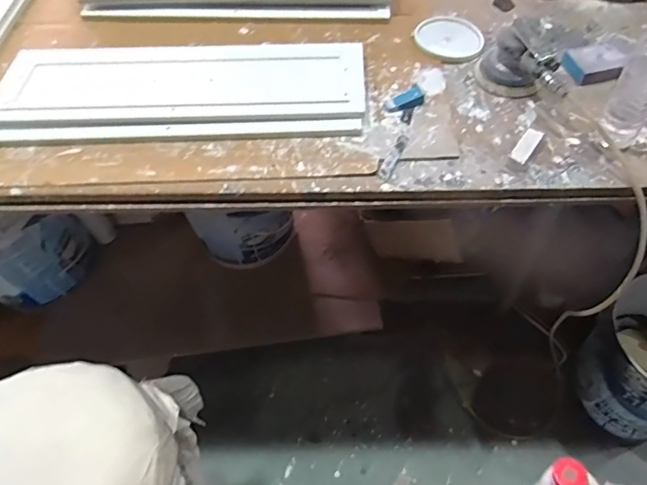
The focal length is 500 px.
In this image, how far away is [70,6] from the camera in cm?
101.8

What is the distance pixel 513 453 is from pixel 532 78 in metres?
0.921

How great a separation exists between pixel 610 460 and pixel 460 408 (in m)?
0.398

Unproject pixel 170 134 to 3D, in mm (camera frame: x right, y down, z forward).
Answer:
(-236, -169, 791)

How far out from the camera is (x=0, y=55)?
0.923 m

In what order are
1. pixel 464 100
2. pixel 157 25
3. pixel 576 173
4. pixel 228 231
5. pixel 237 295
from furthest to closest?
pixel 237 295, pixel 228 231, pixel 157 25, pixel 464 100, pixel 576 173

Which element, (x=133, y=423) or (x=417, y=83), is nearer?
(x=133, y=423)

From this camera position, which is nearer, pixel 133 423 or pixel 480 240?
pixel 133 423

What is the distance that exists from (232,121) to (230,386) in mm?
781

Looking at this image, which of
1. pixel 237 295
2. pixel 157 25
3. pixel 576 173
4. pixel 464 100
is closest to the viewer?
pixel 576 173

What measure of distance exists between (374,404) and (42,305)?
88.4 cm

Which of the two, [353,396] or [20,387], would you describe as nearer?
[20,387]

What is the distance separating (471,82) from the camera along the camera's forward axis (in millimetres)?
832

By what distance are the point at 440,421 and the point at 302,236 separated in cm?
61.7

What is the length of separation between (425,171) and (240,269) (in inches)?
29.56

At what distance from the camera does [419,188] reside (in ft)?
2.327

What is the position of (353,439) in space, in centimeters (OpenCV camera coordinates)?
(8.0, 50.9, 131.5)

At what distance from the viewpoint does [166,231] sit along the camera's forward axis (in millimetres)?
1341

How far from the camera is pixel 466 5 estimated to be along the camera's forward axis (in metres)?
0.972

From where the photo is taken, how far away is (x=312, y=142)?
0.769m

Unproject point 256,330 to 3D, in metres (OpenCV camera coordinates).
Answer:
(-0.179, 0.236, 1.381)

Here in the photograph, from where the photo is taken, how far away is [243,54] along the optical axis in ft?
2.824

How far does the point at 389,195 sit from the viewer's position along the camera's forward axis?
71.7 cm
